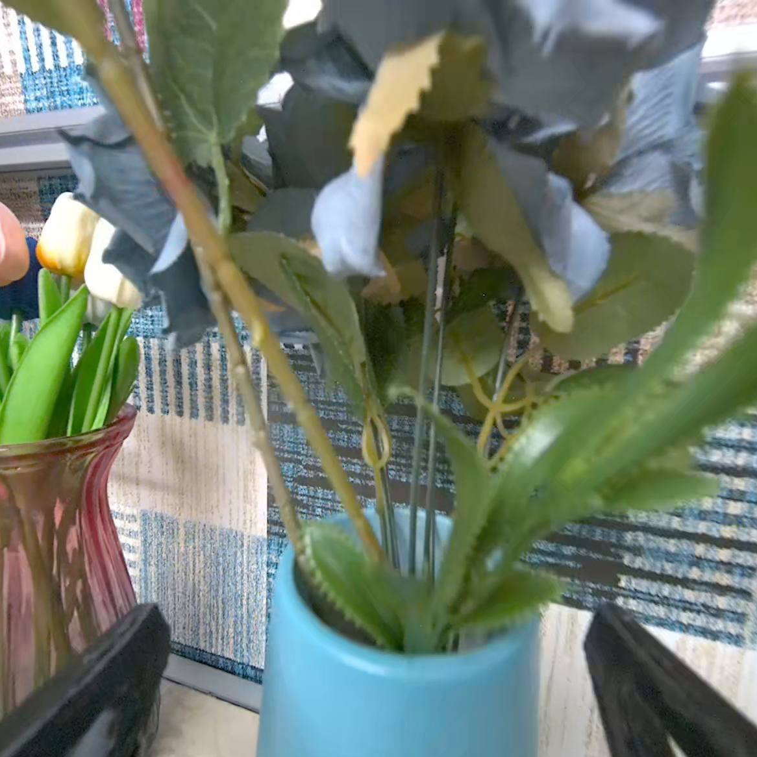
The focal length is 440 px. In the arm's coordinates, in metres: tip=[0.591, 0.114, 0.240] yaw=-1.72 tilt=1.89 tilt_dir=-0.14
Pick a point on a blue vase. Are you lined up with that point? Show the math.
Blue vase: pixel (329, 693)
Spot straight below the gripper: (370, 668)
Gap right in the image ~ -0.009 m
Gap up in the image ~ 0.004 m
Image right, in the arm's axes = (cos(yaw), sin(yaw)) = (cos(-1.72), sin(-1.72)) = (-0.149, -0.989)
Image up, in the arm's axes = (-sin(yaw), cos(yaw)) = (0.989, -0.149)
Move = gap right * image right + gap up * image up = -0.009 * (-0.149, -0.989) + 0.004 * (0.989, -0.149) = (0.005, 0.008) m
Goal = tip + move = (0.591, 0.114) + (0.005, 0.008) = (0.596, 0.122) m
Length of the move = sqrt(0.005**2 + 0.008**2) = 0.009 m
Lined up (within 0.02 m)? 0.009 < 0.02, so yes
